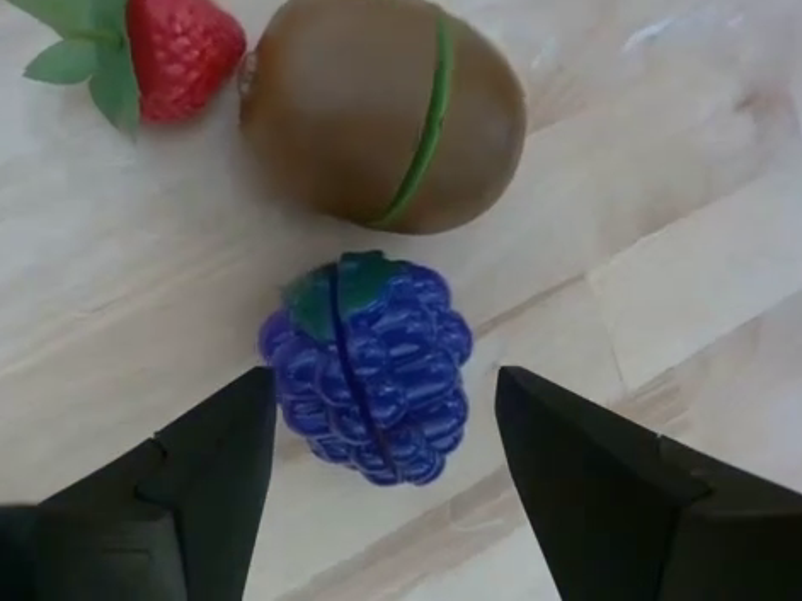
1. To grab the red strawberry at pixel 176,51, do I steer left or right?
Left
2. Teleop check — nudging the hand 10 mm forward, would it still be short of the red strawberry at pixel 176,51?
Yes
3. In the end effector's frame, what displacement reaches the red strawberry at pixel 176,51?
Left by 44 mm, up by 65 mm and forward by 25 mm
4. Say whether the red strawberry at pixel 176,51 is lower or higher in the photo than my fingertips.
Higher
